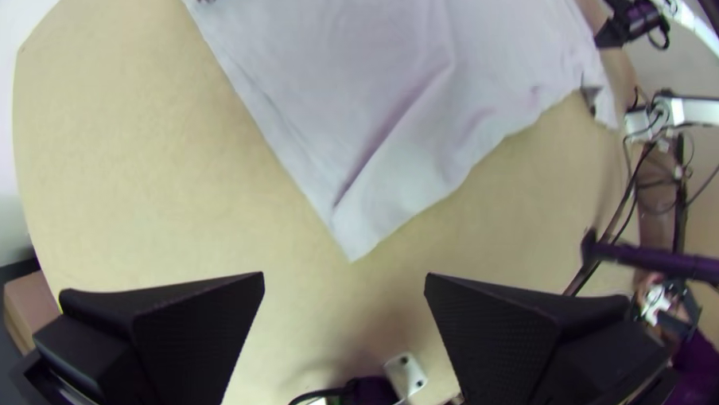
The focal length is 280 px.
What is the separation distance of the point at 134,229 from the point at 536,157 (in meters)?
0.41

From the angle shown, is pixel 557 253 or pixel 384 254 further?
pixel 557 253

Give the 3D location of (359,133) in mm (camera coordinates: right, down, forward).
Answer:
(0, -55, 216)

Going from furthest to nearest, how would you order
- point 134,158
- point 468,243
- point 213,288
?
point 468,243 → point 134,158 → point 213,288

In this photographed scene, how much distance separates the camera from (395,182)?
0.732ft

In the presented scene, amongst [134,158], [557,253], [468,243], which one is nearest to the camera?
[134,158]

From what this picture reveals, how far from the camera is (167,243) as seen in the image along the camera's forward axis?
0.596ft

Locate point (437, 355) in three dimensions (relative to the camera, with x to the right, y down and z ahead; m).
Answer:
(0.080, 0.152, 0.237)

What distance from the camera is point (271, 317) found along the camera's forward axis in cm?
20.2

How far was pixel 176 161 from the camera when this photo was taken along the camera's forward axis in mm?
183

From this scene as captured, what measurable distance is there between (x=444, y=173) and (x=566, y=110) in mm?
238

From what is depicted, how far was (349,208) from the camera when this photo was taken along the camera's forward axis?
215 millimetres

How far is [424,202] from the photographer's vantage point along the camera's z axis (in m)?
0.23

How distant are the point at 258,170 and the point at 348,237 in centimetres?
8.8

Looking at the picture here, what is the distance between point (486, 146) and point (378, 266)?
15.4cm

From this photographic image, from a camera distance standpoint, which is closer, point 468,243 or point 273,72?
point 273,72

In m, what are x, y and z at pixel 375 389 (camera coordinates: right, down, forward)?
(0.016, 0.165, 0.202)

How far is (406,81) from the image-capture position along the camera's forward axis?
0.22 meters

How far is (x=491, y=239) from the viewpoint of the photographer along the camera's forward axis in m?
0.25

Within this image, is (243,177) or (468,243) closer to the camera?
(243,177)

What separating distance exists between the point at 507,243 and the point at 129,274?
36.4cm

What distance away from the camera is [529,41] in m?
0.27

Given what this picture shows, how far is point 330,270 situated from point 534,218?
226 millimetres
